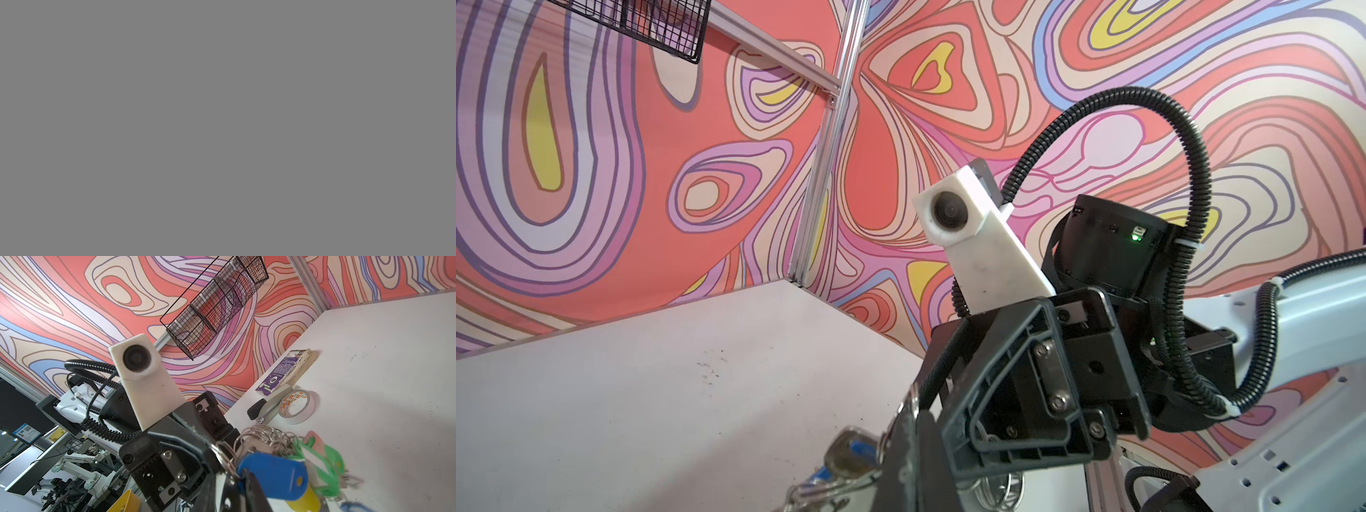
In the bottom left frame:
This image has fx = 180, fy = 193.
forward distance from the fingertips along the gripper's axis to the blue tag @ column 276, row 478: 0.3 in.
sideways alignment to the blue tag @ column 276, row 478: Right by 1.2 in.
